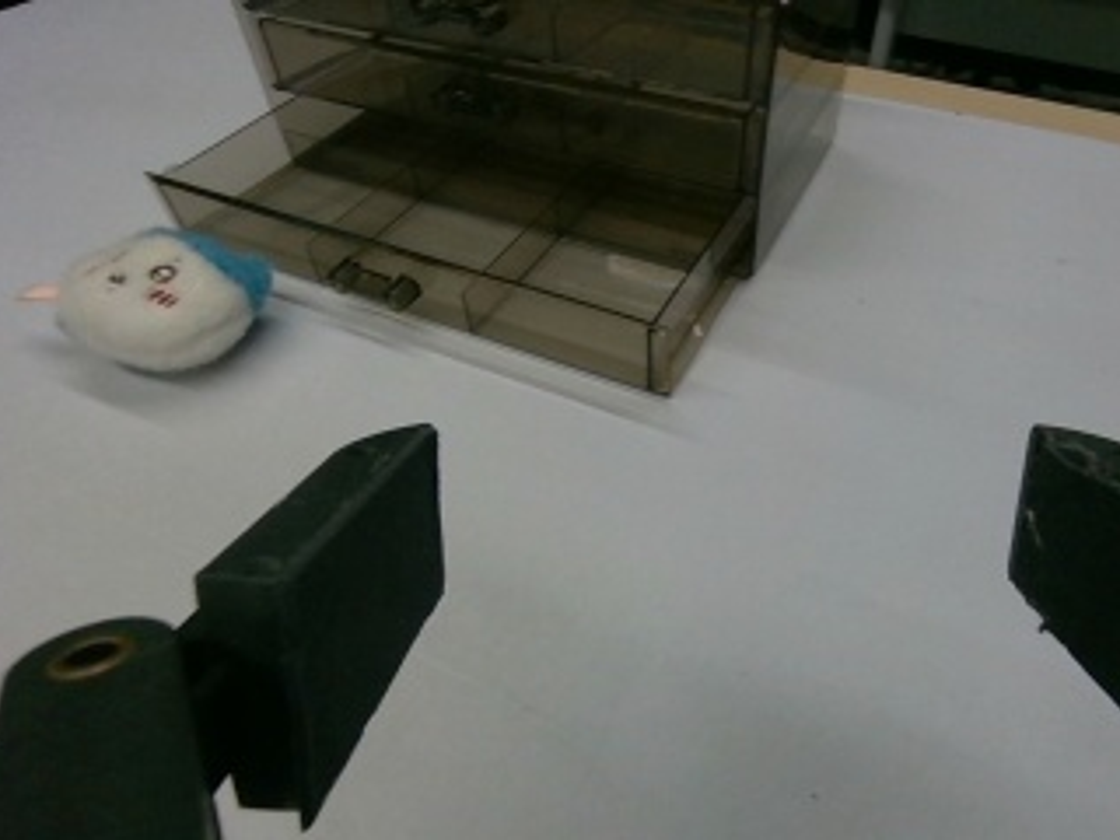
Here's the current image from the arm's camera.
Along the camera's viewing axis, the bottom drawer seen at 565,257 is 307 millimetres out.
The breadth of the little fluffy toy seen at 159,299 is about 59 millimetres.
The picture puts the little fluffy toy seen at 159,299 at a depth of 243 millimetres.
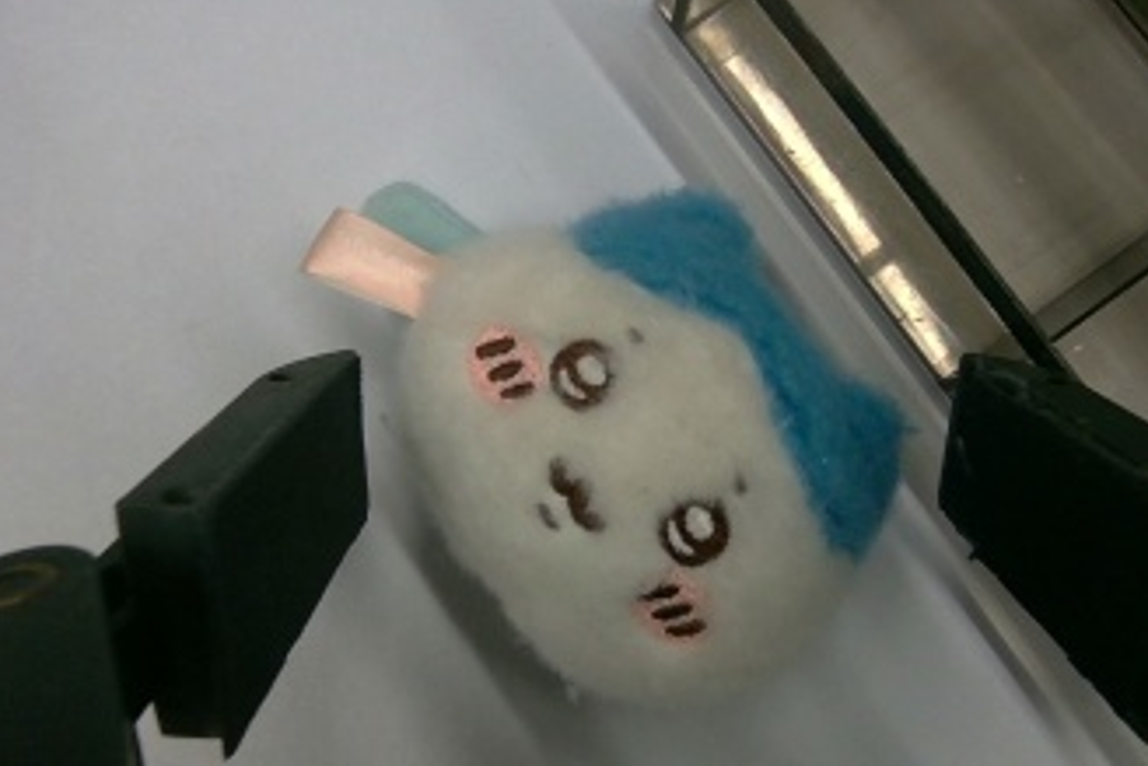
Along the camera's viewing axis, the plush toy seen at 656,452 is 82 millimetres out.
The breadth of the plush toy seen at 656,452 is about 64 millimetres.
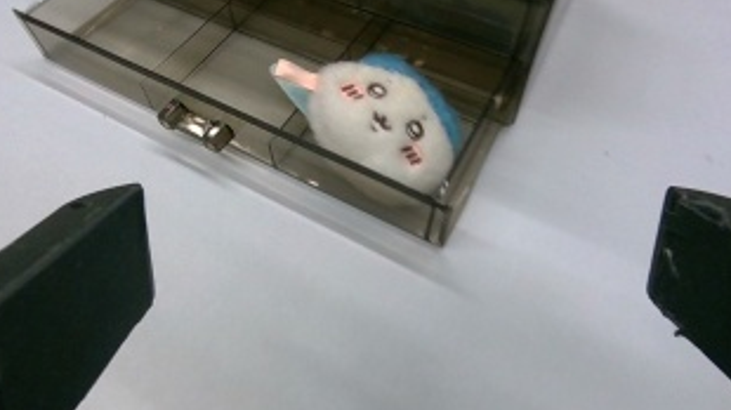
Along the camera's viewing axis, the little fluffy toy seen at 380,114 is 192 millimetres out.
